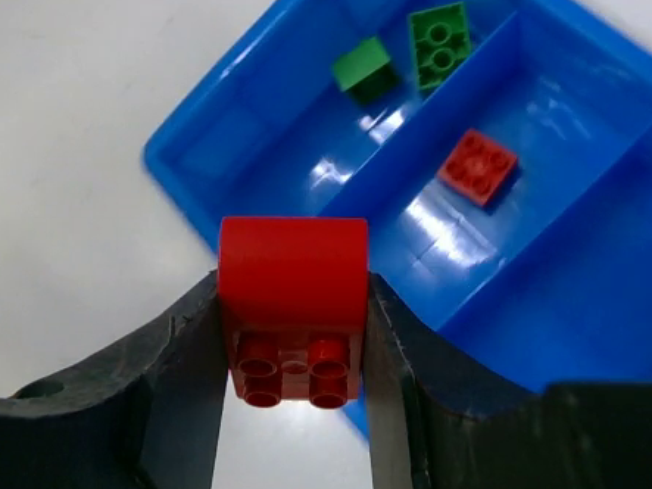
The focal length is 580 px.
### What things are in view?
A black gripper holding a red toy brick, and a blue divided tray with one red and two green toy bricks on a pale surface.

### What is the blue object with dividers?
It is a plastic tray split into compartments.

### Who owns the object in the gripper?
Can't tell from the photo.

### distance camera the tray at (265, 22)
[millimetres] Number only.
295

